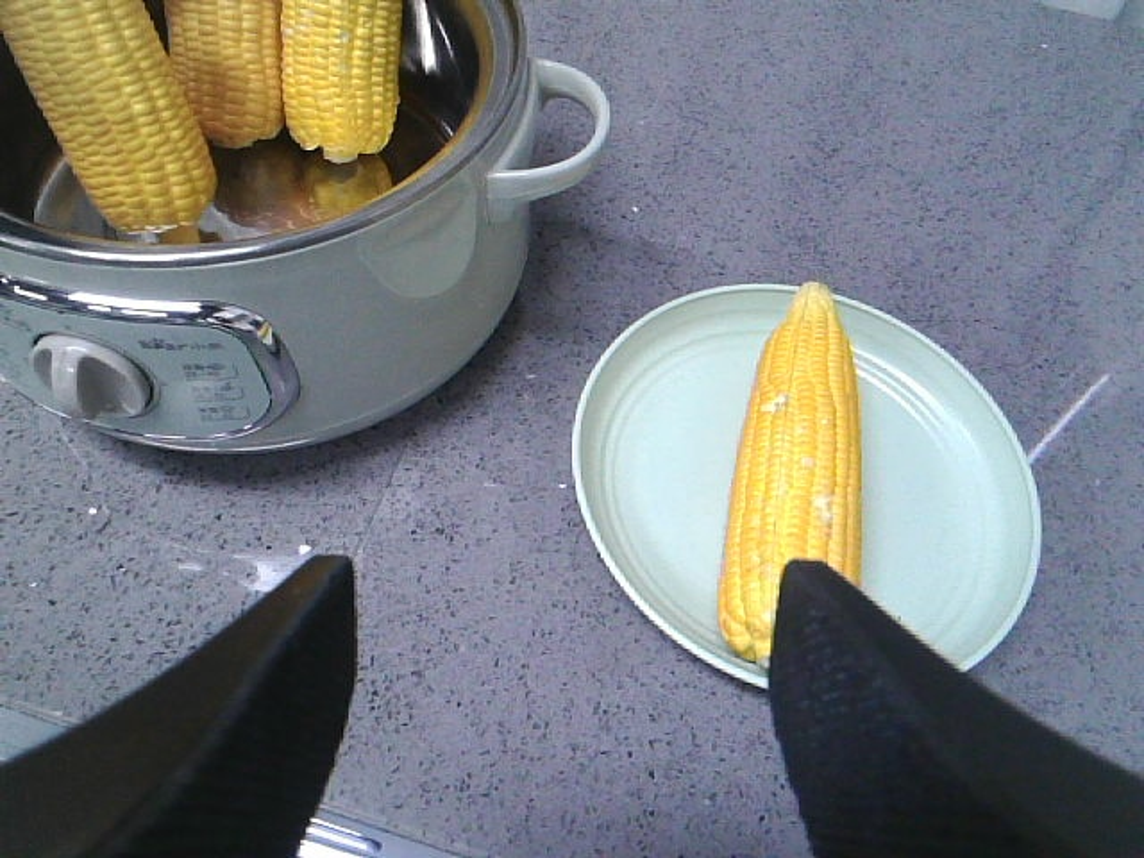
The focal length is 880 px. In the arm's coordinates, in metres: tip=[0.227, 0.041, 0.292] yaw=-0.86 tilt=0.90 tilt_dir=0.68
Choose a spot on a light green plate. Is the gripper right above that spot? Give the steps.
Light green plate: at (951, 510)
Going straight down, the gripper lands at: (527, 818)
Error right in the image ≈ 0.179 m
Error up in the image ≈ 0.123 m
Image right, in the arm's axes = (cos(yaw), sin(yaw)) = (cos(-0.86), sin(-0.86)) = (0.652, -0.758)
Image up, in the arm's axes = (-sin(yaw), cos(yaw)) = (0.758, 0.652)
Move = error right × image right + error up × image up = 0.179 × (0.652, -0.758) + 0.123 × (0.758, 0.652) = (0.210, -0.055) m
Target = tip + move = (0.227, 0.041) + (0.210, -0.055) = (0.437, -0.014) m
Distance to move = √(0.210² + (-0.055)²) = 0.217 m
Lined up (within 0.02 m)? 0.217 ≥ 0.02, so no
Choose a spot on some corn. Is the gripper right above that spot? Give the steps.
Corn: at (796, 487)
Going straight down, the gripper lands at: (527, 818)
Error right in the image ≈ 0.099 m
Error up in the image ≈ 0.113 m
Image right, in the arm's axes = (cos(yaw), sin(yaw)) = (cos(-0.86), sin(-0.86)) = (0.652, -0.758)
Image up, in the arm's axes = (-sin(yaw), cos(yaw)) = (0.758, 0.652)
Move = error right × image right + error up × image up = 0.099 × (0.652, -0.758) + 0.113 × (0.758, 0.652) = (0.150, -0.001) m
Target = tip + move = (0.227, 0.041) + (0.150, -0.001) = (0.377, 0.040) m
Distance to move = √(0.150² + (-0.001)²) = 0.150 m
Lined up (within 0.02 m)? 0.150 ≥ 0.02, so no
